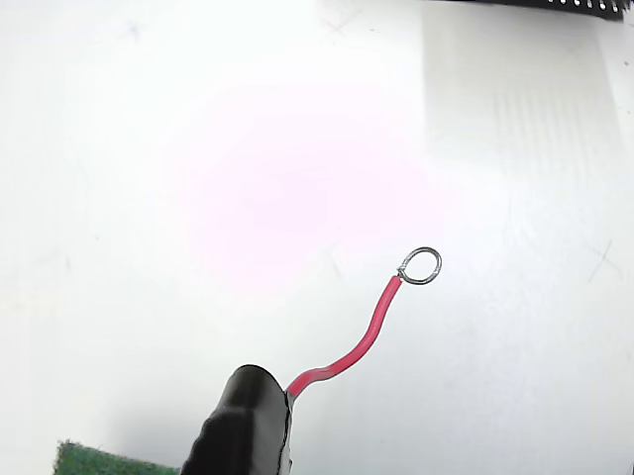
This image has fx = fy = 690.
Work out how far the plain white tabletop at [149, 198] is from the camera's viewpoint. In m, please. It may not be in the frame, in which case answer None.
around 0.272 meters
